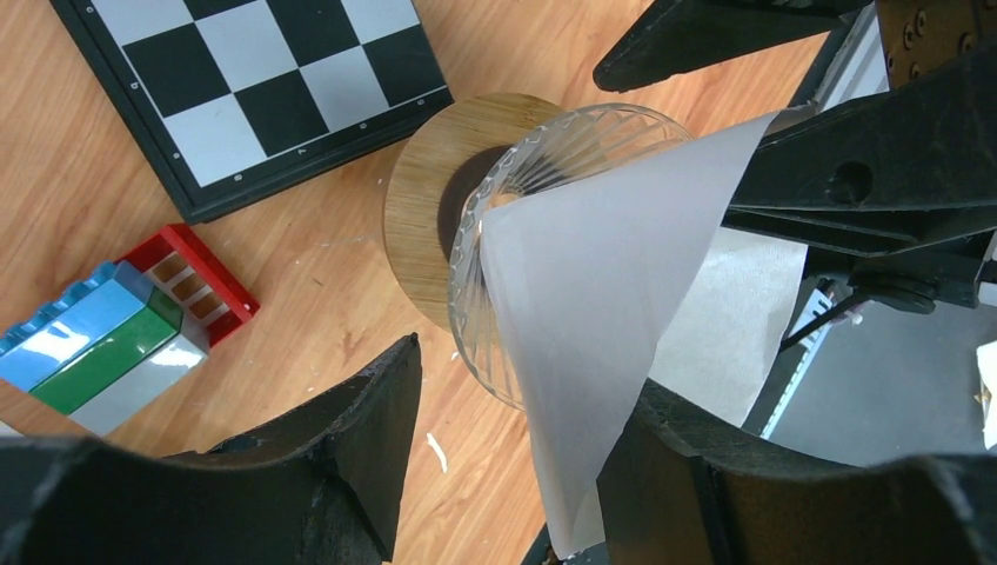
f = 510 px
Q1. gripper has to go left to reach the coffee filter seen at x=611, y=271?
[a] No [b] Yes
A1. a

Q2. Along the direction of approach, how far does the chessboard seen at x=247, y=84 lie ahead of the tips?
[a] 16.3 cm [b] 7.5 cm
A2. a

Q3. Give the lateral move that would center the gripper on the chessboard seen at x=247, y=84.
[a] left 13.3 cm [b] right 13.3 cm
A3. a

